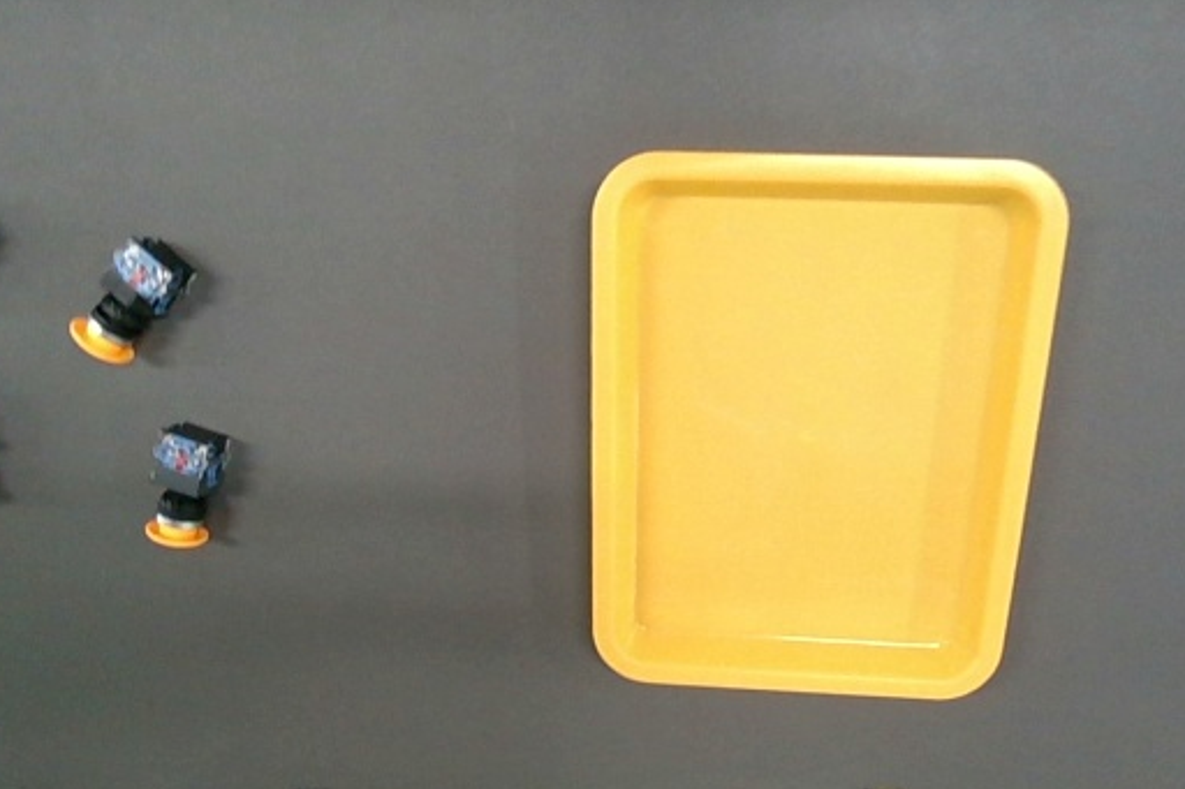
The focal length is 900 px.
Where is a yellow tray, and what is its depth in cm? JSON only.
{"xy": [822, 329], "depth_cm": 55.0}
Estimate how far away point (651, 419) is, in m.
0.577
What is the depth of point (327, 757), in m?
0.686
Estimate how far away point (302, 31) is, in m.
0.526
